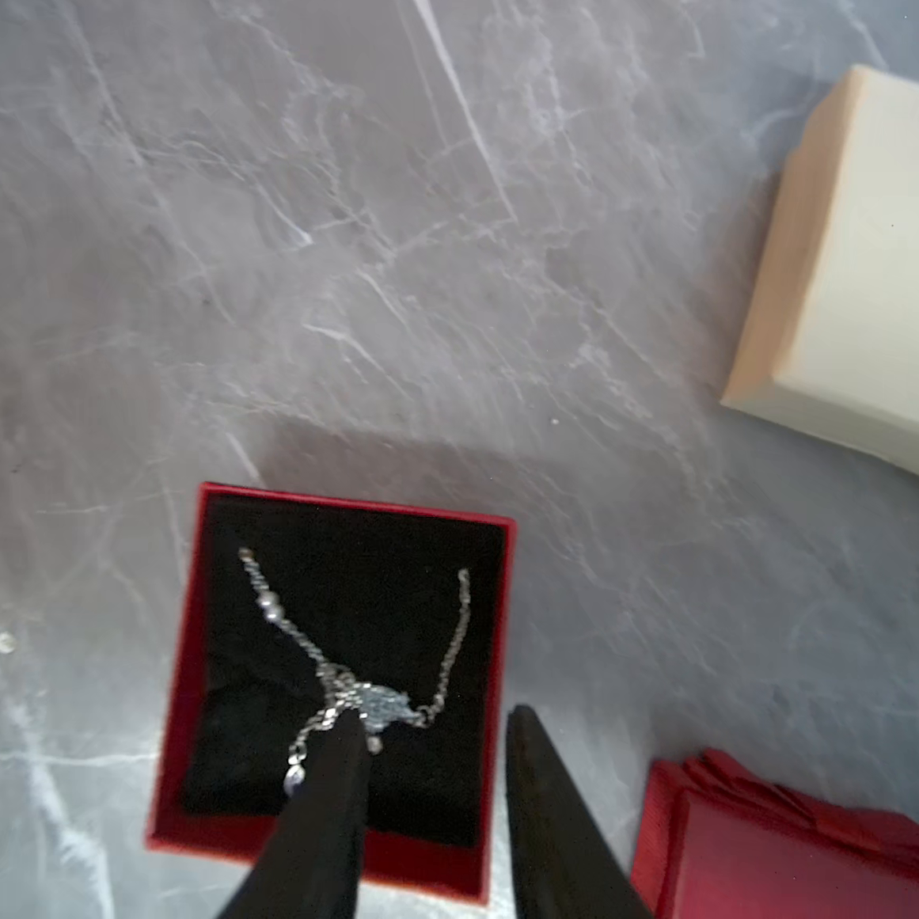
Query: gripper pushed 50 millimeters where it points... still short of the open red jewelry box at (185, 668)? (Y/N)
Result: N
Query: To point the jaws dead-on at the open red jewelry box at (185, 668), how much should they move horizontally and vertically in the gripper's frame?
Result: left: 2.5 inches and down: 0.8 inches
